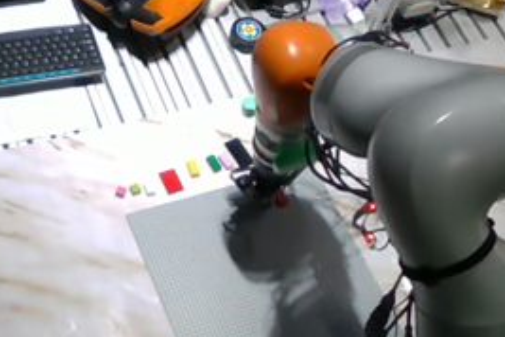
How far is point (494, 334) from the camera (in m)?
0.89
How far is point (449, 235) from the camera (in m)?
0.85
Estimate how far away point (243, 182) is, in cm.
146.8
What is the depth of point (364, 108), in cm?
98.6
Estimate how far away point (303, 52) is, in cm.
115.0
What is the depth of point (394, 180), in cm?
84.1
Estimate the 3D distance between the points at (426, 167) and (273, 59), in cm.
40.0
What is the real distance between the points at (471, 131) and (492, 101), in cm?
4.2
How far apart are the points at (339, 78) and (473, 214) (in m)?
0.26
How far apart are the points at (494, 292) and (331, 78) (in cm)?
32.6
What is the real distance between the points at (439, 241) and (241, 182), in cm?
64.1
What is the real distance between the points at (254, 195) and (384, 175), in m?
0.65
